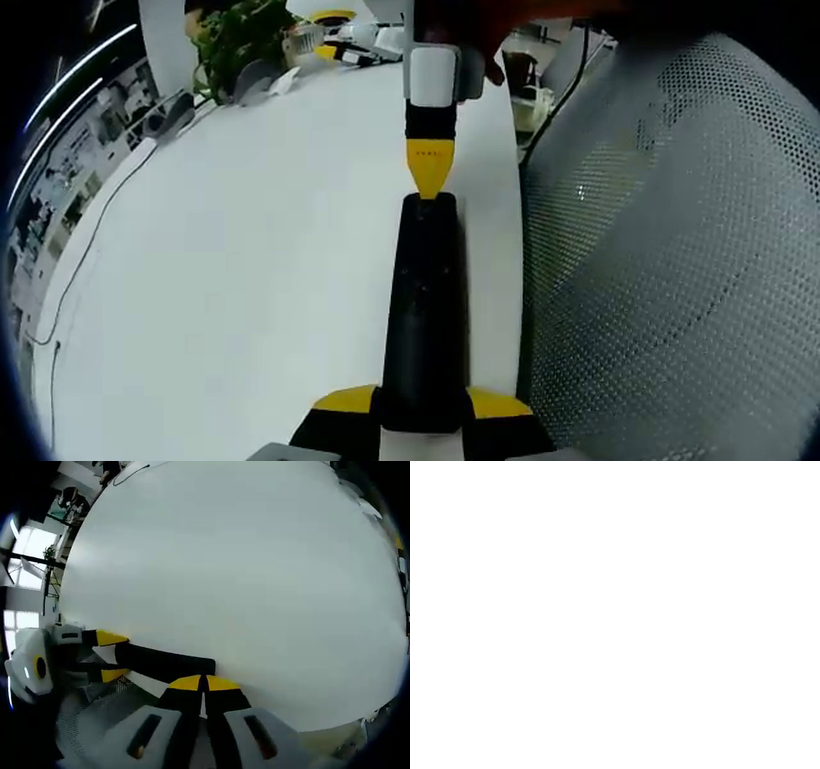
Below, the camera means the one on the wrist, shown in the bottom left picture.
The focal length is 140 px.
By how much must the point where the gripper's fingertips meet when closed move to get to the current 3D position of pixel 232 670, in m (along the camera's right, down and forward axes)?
(0.020, 0.005, 0.011)

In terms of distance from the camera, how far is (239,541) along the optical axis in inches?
5.50

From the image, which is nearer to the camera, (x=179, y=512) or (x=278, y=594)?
(x=278, y=594)

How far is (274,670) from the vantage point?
0.124 m

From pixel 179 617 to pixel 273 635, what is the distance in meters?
0.109

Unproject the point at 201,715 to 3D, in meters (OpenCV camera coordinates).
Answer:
(-0.004, 0.134, 0.146)

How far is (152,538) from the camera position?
18.0 centimetres

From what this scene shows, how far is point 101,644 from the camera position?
0.453 feet

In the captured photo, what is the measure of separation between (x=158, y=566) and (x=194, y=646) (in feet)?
0.387

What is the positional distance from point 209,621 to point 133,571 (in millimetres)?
150

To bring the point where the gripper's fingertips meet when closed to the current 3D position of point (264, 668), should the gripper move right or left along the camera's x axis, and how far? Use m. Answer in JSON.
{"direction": "right", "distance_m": 0.054}

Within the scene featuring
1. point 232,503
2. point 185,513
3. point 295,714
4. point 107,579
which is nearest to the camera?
point 295,714

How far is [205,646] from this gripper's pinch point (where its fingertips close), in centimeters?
3.1

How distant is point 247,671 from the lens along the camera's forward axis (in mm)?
134

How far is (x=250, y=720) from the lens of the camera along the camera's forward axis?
0.173ft

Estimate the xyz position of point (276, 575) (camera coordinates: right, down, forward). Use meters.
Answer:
(0.079, -0.044, 0.127)

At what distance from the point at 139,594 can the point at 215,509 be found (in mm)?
168

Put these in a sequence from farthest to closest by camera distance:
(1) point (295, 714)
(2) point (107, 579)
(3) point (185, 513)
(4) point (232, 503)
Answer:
1. (2) point (107, 579)
2. (3) point (185, 513)
3. (4) point (232, 503)
4. (1) point (295, 714)

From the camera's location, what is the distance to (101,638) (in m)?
0.140

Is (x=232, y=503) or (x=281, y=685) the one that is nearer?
(x=281, y=685)

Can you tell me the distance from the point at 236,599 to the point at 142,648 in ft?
0.451

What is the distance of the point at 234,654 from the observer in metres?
0.139

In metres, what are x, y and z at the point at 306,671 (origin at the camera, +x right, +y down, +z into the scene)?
(0.117, 0.063, 0.112)

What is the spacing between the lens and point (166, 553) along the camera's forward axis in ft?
0.558

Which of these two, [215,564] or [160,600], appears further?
[160,600]

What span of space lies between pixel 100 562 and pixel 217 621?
12.07 inches

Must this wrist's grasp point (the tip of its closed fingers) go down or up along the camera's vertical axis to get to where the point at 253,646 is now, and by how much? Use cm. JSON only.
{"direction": "up", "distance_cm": 2.3}
